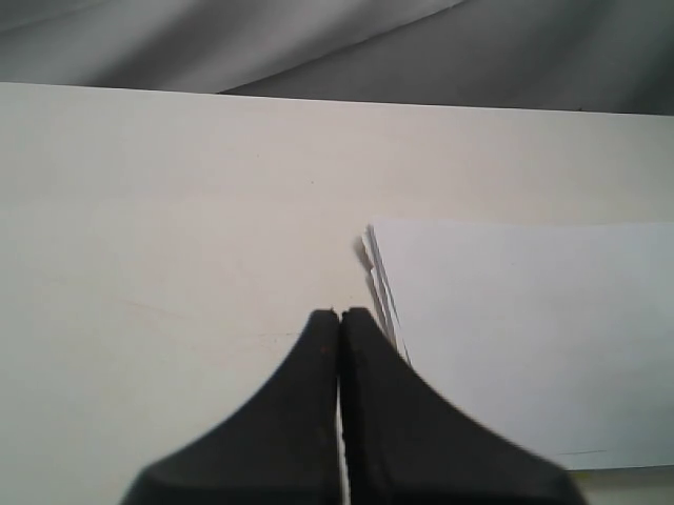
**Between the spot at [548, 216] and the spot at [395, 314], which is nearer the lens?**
The spot at [395, 314]

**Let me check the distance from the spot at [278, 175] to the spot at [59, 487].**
0.326 meters

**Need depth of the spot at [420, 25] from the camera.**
0.948 meters

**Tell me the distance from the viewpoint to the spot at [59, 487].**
0.253 meters

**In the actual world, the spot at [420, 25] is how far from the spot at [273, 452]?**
0.985 meters

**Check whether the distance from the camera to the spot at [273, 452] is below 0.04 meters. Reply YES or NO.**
NO

